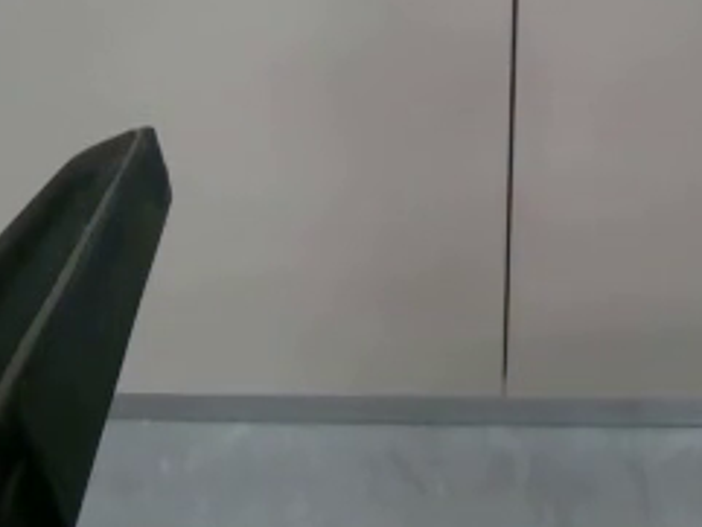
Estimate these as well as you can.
The spot at (377, 513) vs the spot at (429, 353): how much deeper into the scene is the first? Reply in plain English. -> Around 11.4 cm deeper.
What depth would a depth sensor at the camera report for the spot at (534, 65)? Reply in plain English. -> 53.8 cm.
Which is farther from the spot the photo was taken from, the spot at (470, 164) or the spot at (249, 371)? Reply in plain English. -> The spot at (249, 371).
Guess how far the spot at (639, 216) is from the lens. Reply in plain English. -> 61.7 cm from the camera.
Can you tell how far the spot at (461, 97) is from the camera? Reply in plain English. -> Roughly 56.0 cm.
